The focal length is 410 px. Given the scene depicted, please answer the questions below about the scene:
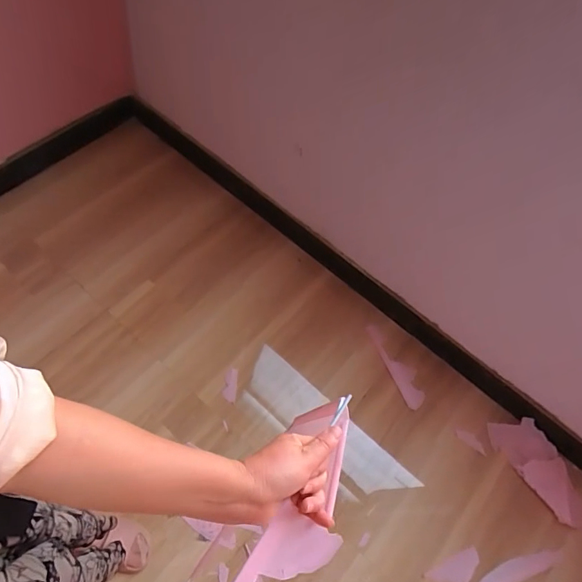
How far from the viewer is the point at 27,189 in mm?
1458

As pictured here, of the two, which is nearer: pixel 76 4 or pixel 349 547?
pixel 76 4

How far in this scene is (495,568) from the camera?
1147 mm

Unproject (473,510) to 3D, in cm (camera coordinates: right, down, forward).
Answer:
(52.7, 65.3, 120.7)

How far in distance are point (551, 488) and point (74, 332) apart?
1.54 meters

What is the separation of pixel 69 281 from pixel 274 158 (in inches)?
30.62

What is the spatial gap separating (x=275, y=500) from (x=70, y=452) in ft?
0.55

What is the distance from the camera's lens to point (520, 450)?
1.32 meters

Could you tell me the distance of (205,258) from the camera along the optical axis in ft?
4.66

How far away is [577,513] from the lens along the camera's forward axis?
4.162 ft

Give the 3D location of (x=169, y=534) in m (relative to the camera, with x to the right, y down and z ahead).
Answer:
(-0.323, 0.645, 0.977)

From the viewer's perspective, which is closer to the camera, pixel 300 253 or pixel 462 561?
pixel 462 561

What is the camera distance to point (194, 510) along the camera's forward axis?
305 mm

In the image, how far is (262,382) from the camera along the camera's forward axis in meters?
1.25

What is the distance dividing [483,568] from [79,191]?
1780mm

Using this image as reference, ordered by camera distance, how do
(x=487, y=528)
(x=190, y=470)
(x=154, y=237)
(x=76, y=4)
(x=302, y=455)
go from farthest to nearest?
1. (x=154, y=237)
2. (x=487, y=528)
3. (x=76, y=4)
4. (x=302, y=455)
5. (x=190, y=470)

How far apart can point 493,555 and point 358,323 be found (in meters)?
0.77

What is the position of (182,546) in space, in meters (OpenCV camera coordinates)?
(-0.287, 0.674, 0.972)

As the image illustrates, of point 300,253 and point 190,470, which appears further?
point 300,253

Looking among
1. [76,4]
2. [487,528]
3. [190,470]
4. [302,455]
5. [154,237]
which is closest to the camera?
[190,470]

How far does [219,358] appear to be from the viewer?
124.1 cm

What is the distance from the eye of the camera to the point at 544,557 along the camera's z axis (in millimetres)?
1194

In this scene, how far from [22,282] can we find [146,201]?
0.51 metres
